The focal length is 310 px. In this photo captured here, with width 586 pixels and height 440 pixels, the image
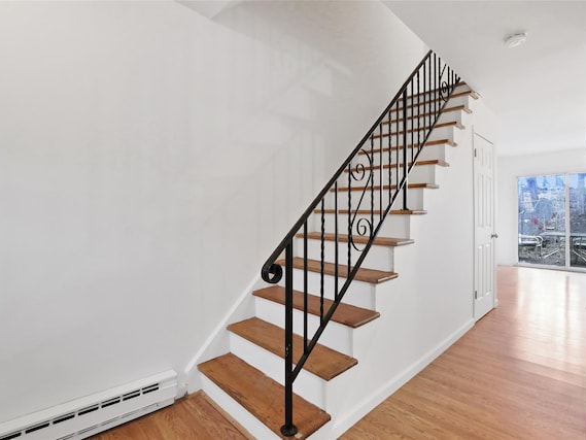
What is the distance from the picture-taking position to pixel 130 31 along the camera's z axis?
1.84 m

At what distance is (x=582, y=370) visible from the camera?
7.89 feet

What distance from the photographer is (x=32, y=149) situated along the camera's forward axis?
1561mm

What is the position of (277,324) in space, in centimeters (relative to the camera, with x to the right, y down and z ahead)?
(-11, 76, 227)

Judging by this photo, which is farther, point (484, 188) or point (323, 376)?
point (484, 188)

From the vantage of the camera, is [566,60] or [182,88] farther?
[566,60]

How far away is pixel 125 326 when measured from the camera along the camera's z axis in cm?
186

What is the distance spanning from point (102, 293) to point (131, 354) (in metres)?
0.43

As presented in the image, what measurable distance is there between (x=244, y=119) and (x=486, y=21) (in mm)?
1765

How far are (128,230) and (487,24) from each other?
270 cm

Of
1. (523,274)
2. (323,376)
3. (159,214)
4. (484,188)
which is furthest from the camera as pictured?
(523,274)

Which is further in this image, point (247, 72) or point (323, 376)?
point (247, 72)

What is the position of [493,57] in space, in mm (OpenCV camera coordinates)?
(1625, -1319, 2551)

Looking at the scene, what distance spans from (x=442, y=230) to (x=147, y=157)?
237 centimetres

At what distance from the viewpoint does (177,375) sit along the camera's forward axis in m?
2.03

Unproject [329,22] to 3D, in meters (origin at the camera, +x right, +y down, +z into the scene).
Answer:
(0.34, -1.88, 2.96)

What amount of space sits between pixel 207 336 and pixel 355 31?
3.21 meters

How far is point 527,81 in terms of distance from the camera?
301 cm

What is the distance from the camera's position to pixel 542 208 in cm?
698

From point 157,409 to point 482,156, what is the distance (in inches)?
152

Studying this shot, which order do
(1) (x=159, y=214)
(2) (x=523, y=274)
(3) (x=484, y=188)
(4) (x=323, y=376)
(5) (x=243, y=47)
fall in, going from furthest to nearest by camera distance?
1. (2) (x=523, y=274)
2. (3) (x=484, y=188)
3. (5) (x=243, y=47)
4. (1) (x=159, y=214)
5. (4) (x=323, y=376)

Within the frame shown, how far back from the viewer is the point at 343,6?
10.1 feet

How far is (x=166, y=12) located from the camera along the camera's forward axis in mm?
1962
